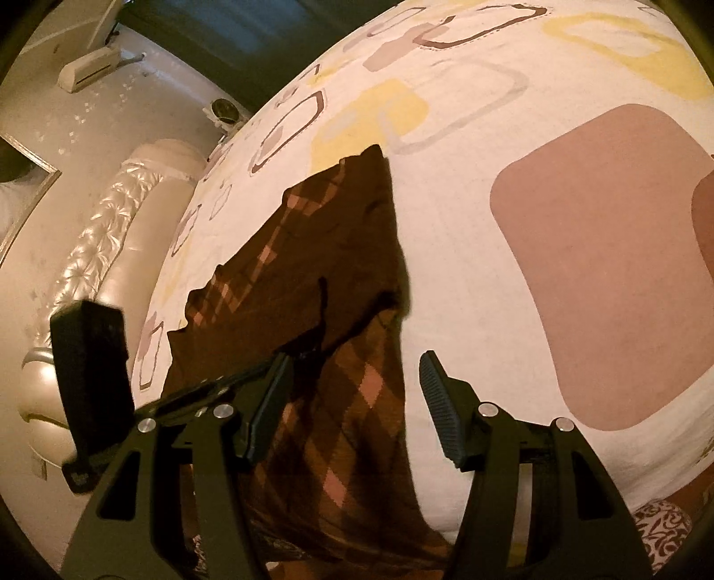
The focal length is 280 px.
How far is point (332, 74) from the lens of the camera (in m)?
0.599

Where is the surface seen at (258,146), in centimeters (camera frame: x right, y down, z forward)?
(-29.1, -42.9, 70.8)

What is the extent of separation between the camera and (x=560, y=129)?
5.30 inches

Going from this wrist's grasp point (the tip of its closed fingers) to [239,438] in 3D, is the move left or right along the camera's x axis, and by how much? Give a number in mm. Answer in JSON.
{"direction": "left", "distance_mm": 35}

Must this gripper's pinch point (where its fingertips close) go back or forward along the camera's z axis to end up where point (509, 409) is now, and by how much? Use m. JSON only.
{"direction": "back", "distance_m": 0.022}

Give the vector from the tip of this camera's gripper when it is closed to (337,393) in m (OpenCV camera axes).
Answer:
(-0.013, 0.032, 0.044)

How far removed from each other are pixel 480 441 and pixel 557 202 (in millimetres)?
143

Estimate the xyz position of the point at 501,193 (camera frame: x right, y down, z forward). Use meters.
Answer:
(0.097, -0.063, 0.155)

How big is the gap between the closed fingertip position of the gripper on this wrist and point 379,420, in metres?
0.045

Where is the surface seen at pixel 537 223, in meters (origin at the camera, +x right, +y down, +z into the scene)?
(0.107, -0.039, 0.132)

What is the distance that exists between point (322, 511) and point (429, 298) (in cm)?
16.0

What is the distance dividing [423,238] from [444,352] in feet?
0.267

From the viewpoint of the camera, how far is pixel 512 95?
0.175 metres

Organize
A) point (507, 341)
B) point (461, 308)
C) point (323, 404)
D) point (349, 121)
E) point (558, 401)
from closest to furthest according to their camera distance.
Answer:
point (558, 401), point (507, 341), point (461, 308), point (323, 404), point (349, 121)

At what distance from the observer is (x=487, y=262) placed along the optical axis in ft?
0.481

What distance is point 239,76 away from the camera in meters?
1.990

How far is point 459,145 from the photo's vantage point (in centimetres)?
19.6

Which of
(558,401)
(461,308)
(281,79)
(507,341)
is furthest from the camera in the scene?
(281,79)

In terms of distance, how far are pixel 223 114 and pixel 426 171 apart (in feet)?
8.866

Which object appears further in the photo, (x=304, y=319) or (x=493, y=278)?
(x=304, y=319)

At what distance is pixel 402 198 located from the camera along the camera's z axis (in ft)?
0.703

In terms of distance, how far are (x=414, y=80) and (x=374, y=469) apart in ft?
1.421

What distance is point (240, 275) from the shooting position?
1.159ft

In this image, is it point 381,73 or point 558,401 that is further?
point 381,73

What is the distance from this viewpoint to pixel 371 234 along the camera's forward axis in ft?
0.667

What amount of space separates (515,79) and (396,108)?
157 mm
